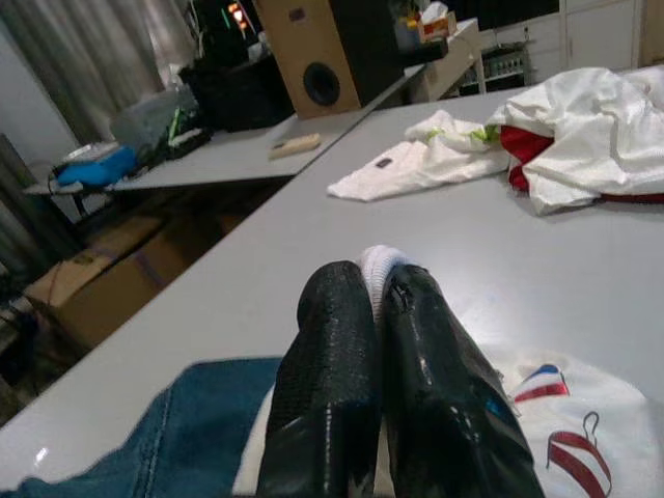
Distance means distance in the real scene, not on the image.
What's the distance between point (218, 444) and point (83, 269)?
109.7 centimeters
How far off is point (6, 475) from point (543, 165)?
63.0 centimeters
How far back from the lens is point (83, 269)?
115.3 centimeters
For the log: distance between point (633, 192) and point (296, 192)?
49.7 centimeters
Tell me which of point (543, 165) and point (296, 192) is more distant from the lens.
Point (296, 192)
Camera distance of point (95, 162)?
120.0 centimeters
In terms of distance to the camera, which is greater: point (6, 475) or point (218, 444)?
Point (6, 475)
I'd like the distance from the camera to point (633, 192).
42.3 centimeters
